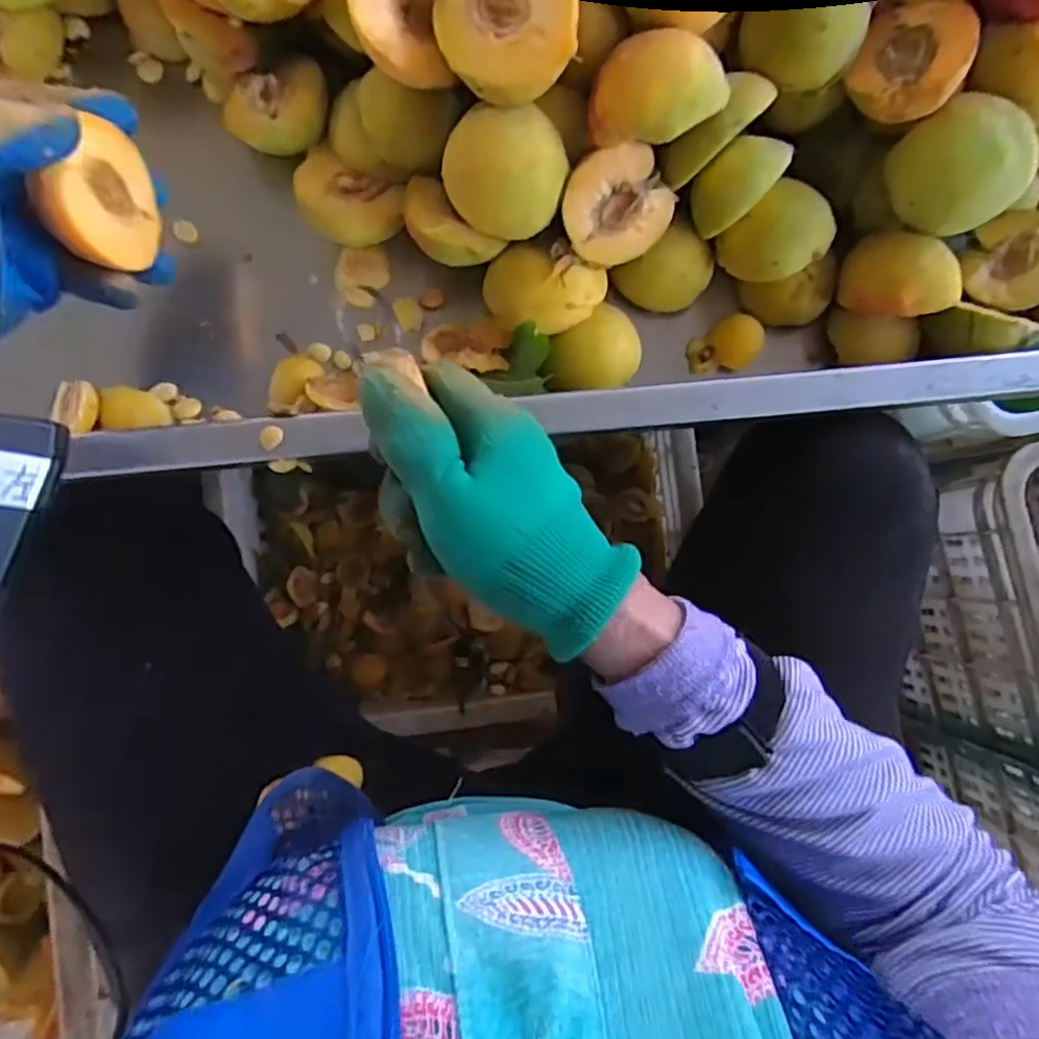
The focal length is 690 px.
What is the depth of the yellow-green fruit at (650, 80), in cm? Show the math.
Edge pixels: (592, 89), (729, 89)
Physical size: about 6.1 cm
Size in pixels = 729 - 592 = 137 px
Distance = focal length * physical size / size in pixels = 690 * 6.1 / 137 = 30.7 cm
